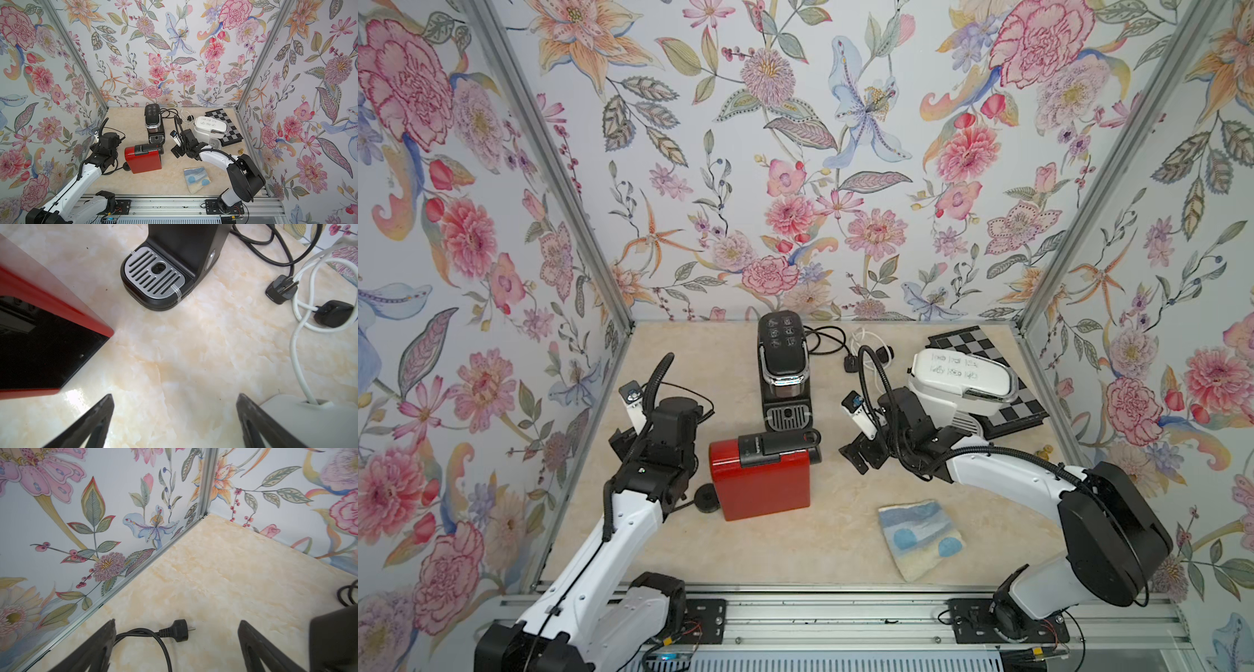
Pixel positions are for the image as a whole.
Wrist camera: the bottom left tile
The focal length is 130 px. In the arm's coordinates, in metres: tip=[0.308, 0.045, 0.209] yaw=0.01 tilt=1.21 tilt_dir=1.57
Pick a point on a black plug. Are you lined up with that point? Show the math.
Black plug: at (175, 631)
Going straight down, the gripper lands at: (174, 658)
Offset right in the image ≈ 0.000 m
Offset up in the image ≈ 0.036 m
Image right, in the arm's axes = (cos(yaw), sin(yaw)) = (cos(0.01), sin(0.01)) = (1.000, 0.010)
Image up, in the arm's axes = (-sin(yaw), cos(yaw)) = (-0.010, 1.000)
Move = offset right × image right + offset up × image up = 0.000 × (1.000, 0.010) + 0.036 × (-0.010, 1.000) = (0.000, 0.036) m
Target = tip + move = (0.308, 0.045) + (0.000, 0.036) = (0.308, 0.081) m
Length of the move = √(0.000² + 0.036²) = 0.036 m
Lined up (within 0.02 m)? 0.036 ≥ 0.02, so no
